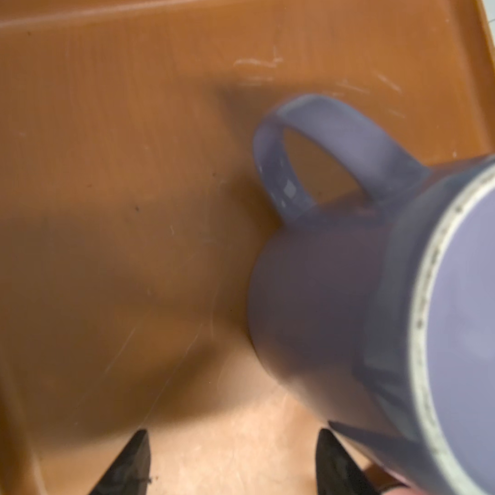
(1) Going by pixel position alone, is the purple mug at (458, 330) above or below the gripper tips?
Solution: Above.
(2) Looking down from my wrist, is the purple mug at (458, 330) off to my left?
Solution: No.
